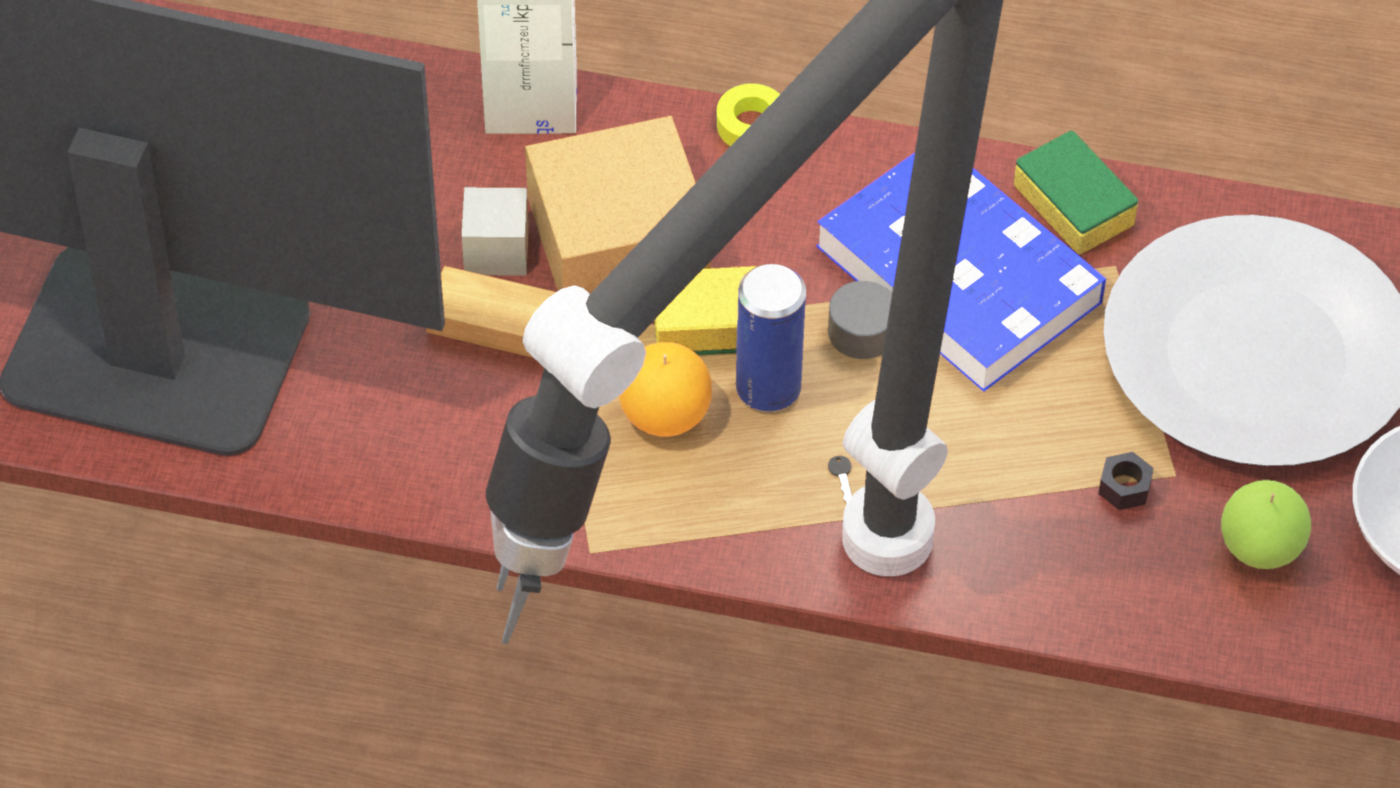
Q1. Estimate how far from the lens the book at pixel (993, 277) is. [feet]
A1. 10.1

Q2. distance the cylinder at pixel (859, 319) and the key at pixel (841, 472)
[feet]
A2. 0.4

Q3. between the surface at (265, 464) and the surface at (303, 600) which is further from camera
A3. surface at (303, 600)

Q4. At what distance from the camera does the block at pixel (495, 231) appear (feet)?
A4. 10.1

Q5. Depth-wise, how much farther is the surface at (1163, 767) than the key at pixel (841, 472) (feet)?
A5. 2.1

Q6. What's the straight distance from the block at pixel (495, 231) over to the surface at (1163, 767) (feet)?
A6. 3.2

